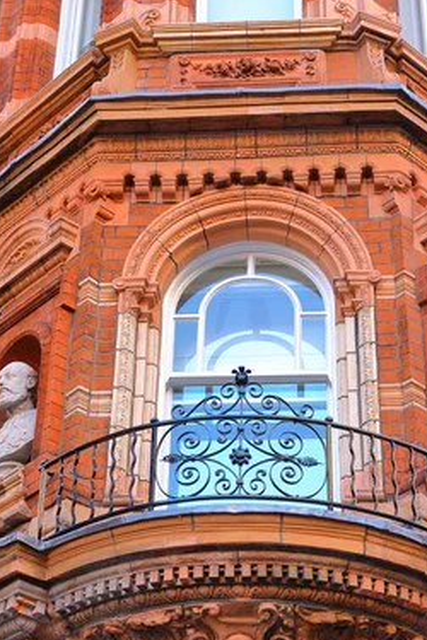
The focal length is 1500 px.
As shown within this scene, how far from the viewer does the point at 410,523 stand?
10016 millimetres

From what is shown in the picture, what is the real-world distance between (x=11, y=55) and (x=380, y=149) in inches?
181

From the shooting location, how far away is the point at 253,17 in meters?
14.4

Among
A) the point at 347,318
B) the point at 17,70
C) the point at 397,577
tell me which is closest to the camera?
the point at 397,577

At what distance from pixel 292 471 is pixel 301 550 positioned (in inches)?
38.5

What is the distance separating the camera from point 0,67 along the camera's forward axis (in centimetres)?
1541

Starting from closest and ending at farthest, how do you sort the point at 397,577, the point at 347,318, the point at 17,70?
the point at 397,577 < the point at 347,318 < the point at 17,70

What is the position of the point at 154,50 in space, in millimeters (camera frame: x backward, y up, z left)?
(-13611, 2444, 533)

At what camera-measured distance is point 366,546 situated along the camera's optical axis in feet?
32.0

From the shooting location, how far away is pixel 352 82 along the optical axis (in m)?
13.0

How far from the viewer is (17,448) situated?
1205 centimetres

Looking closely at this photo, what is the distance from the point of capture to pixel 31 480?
11.5 metres

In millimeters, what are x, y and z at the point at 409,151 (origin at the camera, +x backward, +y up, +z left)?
(-12713, 1437, -1662)

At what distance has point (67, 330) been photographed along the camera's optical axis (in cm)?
1208

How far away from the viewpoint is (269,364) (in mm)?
12005

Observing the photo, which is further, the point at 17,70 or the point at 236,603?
the point at 17,70

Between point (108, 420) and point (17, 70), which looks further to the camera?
point (17, 70)

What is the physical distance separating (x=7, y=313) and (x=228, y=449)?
9.59ft

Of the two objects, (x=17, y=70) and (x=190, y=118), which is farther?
(x=17, y=70)

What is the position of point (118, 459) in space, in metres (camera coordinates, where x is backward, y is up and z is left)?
(-11.03, -1.03, 0.70)

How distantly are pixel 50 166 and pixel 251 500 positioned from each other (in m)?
4.31

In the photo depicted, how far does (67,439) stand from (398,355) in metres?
2.62

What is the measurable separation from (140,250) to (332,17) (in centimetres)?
304
